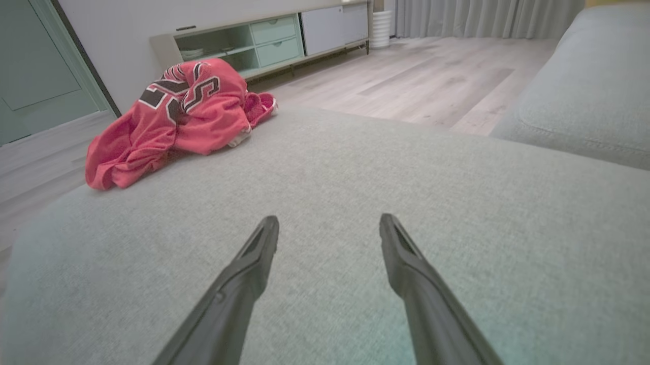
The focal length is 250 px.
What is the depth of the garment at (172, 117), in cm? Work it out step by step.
Actual span ≈ 21.3 cm
Endpoints: (88, 149), (246, 90)
Span in pixels = sqrt((246 - 88)^2 + (149 - 90)^2) = 169 px
Distance from the camera = focal length * actual span / span in pixels = 250 * 21.3 / 169 = 31.5 cm
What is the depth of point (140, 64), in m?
1.631
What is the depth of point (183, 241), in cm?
20.5
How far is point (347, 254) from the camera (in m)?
0.164
